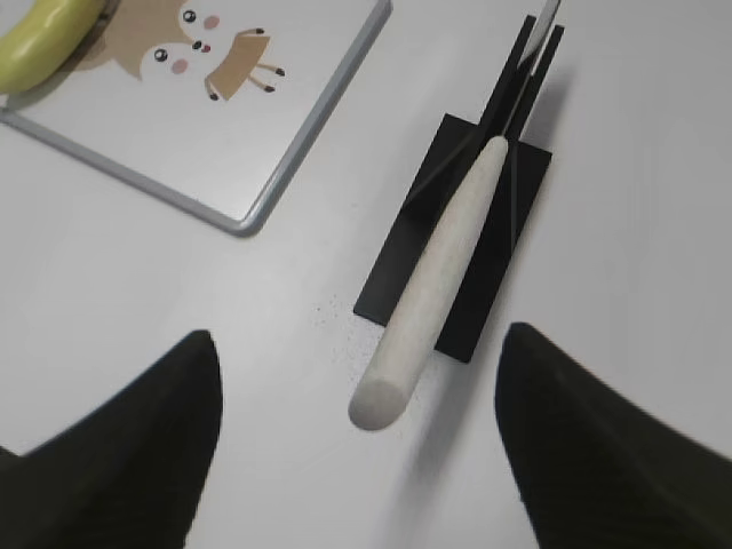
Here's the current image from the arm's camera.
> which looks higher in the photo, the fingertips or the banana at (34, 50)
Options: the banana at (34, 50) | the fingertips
the banana at (34, 50)
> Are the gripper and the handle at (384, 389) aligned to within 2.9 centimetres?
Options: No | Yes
No
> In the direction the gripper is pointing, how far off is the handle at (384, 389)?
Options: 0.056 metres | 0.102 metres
0.056 metres
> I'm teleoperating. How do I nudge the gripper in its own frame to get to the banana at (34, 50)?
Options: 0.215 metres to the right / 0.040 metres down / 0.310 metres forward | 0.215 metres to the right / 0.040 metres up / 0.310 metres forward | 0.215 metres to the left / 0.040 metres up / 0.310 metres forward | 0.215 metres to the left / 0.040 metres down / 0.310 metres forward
0.215 metres to the left / 0.040 metres up / 0.310 metres forward
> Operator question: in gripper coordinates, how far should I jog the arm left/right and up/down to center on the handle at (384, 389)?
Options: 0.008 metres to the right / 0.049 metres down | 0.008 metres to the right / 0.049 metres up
0.008 metres to the right / 0.049 metres down
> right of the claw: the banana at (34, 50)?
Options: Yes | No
No
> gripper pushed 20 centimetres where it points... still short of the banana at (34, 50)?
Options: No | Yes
Yes
